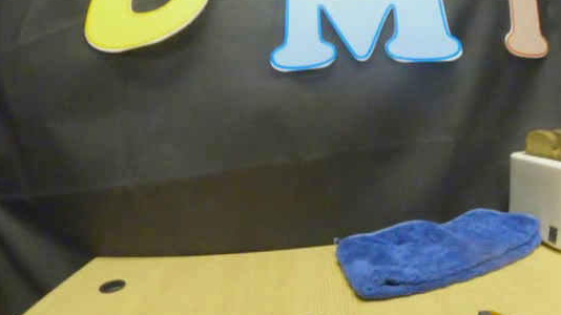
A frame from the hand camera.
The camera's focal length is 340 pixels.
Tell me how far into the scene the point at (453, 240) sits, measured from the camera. Depth: 482 mm.
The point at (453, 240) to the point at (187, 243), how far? It's about 522 mm.
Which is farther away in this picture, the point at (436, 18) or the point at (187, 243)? The more distant is the point at (187, 243).
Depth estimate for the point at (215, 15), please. Roughly 623 mm from the viewpoint.
